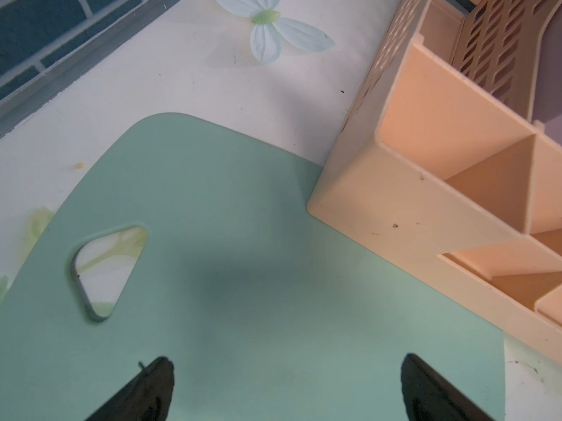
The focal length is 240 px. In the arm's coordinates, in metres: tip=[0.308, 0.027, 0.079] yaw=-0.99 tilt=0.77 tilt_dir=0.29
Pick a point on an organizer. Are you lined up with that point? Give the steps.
Organizer: pixel (412, 200)
Spot straight below the gripper: (262, 325)
Gap right in the image: about 0.058 m
Gap up in the image: about 0.060 m
Image right, in the arm's axes = (cos(yaw), sin(yaw)) = (cos(-0.99), sin(-0.99)) = (0.549, -0.836)
Image up, in the arm's axes = (-sin(yaw), cos(yaw)) = (0.836, 0.549)
Move = gap right * image right + gap up * image up = 0.058 * (0.549, -0.836) + 0.060 * (0.836, 0.549) = (0.082, -0.016) m
Target = tip + move = (0.308, 0.027) + (0.082, -0.016) = (0.390, 0.011) m
Length of the move = sqrt(0.082^2 + (-0.016)^2) = 0.084 m
Lined up (within 0.02 m)? 0.084 >= 0.02, so no
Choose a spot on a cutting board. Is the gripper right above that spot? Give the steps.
Cutting board: pixel (248, 237)
Spot straight below the gripper: (262, 325)
Gap right in the image: about -0.011 m
Gap up in the image: about 0.055 m
Image right, in the arm's axes = (cos(yaw), sin(yaw)) = (cos(-0.99), sin(-0.99)) = (0.549, -0.836)
Image up, in the arm's axes = (-sin(yaw), cos(yaw)) = (0.836, 0.549)
Move = gap right * image right + gap up * image up = -0.011 * (0.549, -0.836) + 0.055 * (0.836, 0.549) = (0.040, 0.039) m
Target = tip + move = (0.308, 0.027) + (0.040, 0.039) = (0.348, 0.066) m
Length of the move = sqrt(0.040^2 + 0.039^2) = 0.056 m
Lined up (within 0.02 m)? 0.056 >= 0.02, so no
